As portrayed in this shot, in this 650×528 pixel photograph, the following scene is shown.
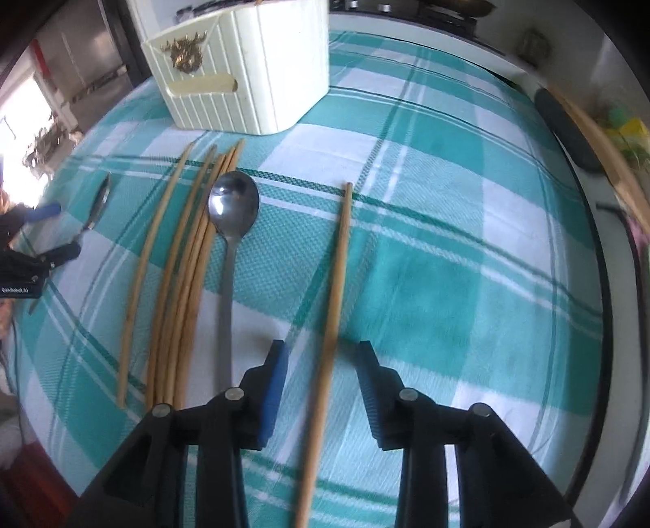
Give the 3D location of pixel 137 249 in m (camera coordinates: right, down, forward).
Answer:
(-0.144, -0.024, 0.157)

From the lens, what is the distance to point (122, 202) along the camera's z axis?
18.0cm

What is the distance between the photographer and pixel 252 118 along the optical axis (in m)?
0.18

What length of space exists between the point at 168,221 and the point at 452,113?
1.043 feet

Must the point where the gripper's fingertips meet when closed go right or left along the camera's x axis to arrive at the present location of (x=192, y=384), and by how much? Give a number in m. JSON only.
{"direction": "left", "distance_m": 0.075}

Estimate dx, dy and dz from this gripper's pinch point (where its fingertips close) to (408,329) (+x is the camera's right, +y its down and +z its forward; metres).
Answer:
(0.048, -0.009, 0.003)

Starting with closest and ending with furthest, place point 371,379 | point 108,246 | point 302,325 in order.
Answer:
1. point 371,379
2. point 302,325
3. point 108,246

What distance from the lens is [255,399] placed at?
0.07 m

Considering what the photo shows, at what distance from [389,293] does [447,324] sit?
0.132 feet

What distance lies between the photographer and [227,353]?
0.13 m

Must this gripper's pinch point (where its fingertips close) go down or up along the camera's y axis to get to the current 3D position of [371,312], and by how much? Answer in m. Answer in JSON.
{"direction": "up", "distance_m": 0.018}

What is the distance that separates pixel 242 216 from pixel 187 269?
0.164 feet

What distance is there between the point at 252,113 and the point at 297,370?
0.20 meters

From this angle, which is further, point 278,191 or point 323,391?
point 278,191

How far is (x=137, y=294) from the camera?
14.3 cm

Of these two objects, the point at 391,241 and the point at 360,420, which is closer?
the point at 360,420

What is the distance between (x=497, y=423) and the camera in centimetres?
5.5

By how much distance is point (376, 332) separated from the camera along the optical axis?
0.13 m

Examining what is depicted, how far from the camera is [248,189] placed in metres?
0.15

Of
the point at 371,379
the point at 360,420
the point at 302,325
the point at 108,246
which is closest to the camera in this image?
the point at 371,379

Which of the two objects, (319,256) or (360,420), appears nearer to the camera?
(360,420)

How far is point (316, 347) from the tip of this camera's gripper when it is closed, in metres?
0.004

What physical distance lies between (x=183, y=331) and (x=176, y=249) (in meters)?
0.06

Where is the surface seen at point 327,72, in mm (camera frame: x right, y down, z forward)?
(8, -227, 202)

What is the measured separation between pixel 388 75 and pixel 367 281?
1.046 ft

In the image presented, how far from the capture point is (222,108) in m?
0.17

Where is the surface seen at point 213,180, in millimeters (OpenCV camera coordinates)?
(-86, -80, 176)
